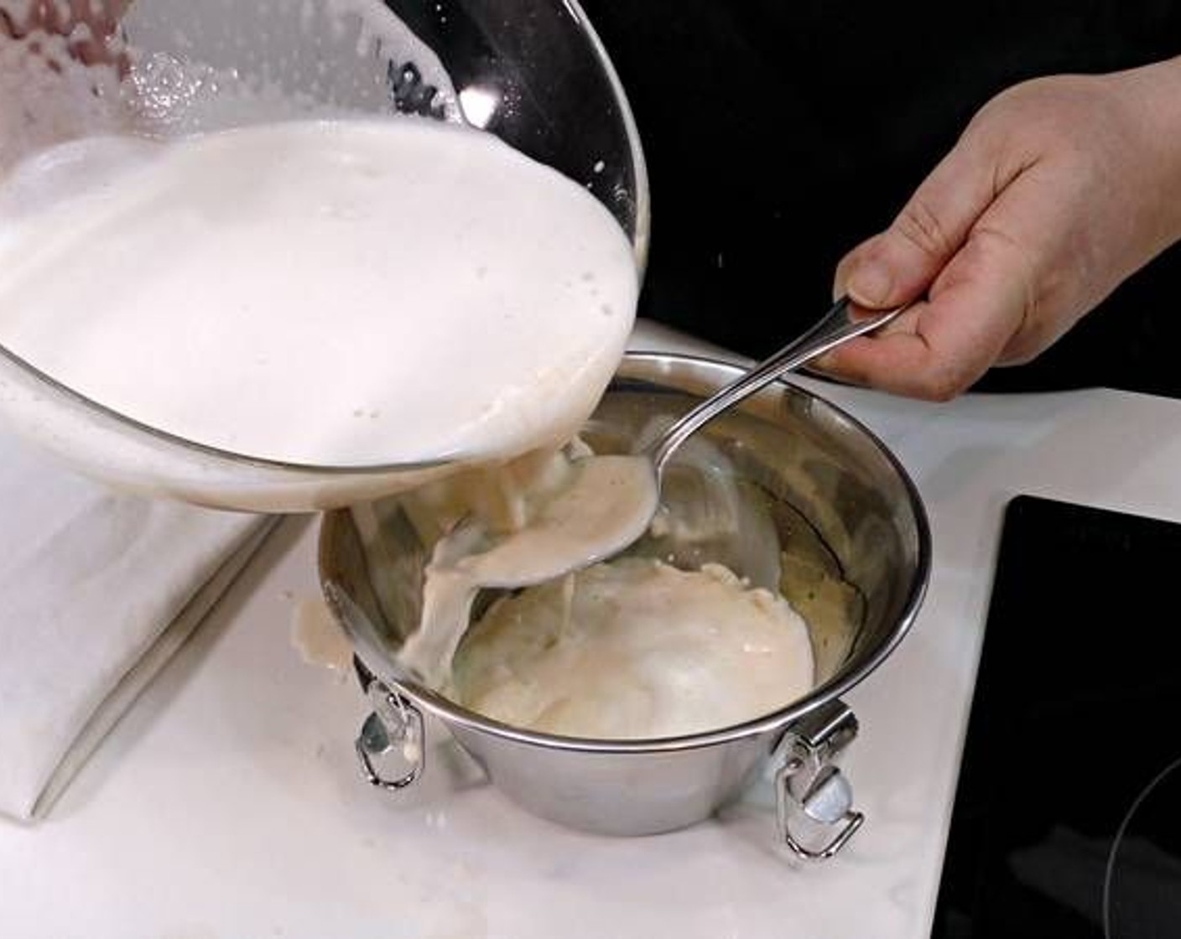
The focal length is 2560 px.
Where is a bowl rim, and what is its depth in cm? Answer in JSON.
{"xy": [662, 744], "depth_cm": 72.3}
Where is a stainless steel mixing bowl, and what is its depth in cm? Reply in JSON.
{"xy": [697, 770], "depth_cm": 75.3}
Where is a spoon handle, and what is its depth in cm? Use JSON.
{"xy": [767, 372], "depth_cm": 79.8}
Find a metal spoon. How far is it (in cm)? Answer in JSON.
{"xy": [642, 493], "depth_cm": 80.7}
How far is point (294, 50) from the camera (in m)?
0.775
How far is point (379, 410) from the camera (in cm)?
70.4
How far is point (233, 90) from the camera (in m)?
0.777
